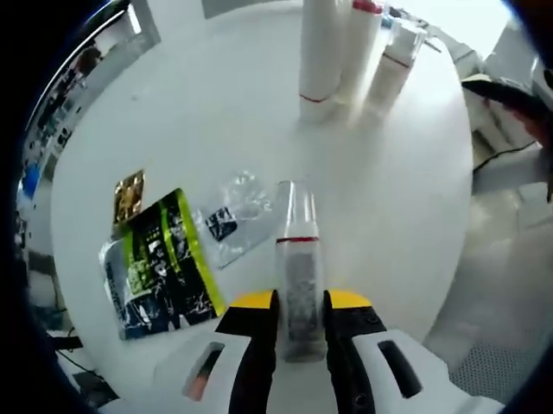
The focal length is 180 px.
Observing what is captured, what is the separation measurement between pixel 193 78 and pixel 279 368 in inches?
15.32

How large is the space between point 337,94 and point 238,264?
194mm

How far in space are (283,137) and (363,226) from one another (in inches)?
4.21

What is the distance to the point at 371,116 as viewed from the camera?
175 mm

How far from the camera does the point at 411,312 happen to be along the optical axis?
0.384 ft

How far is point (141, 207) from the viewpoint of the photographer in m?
0.14

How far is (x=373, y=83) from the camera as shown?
0.13 meters

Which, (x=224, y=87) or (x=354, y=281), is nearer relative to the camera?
(x=354, y=281)

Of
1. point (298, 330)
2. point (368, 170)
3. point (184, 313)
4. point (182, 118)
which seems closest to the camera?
point (298, 330)

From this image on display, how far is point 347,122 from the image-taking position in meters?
0.17

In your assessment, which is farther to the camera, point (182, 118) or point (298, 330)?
point (182, 118)

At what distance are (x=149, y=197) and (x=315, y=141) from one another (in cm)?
17.6

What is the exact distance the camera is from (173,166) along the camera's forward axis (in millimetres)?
154

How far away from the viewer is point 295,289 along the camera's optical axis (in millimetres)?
102

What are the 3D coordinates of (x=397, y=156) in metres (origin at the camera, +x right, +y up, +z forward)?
(0.106, 0.057, 0.160)

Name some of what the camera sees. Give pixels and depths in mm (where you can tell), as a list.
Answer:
- small gold packet (130, 195)
- white round table (216, 113): 175 mm
- green-and-black sachet (164, 259): 126 mm
- clear plastic wrapper (233, 216)

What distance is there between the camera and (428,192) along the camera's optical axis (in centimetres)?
14.9

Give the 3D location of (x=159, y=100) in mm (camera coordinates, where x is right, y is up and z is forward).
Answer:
(-218, 181, 194)
